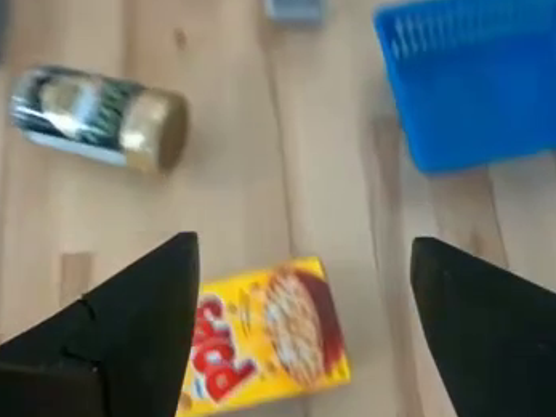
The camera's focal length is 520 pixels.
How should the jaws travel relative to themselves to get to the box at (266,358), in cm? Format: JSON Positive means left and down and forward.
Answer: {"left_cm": 0.7, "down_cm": 14.3, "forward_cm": 13.7}
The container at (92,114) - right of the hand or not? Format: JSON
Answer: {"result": false}
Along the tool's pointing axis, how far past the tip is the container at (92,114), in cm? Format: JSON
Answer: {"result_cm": 20.9}
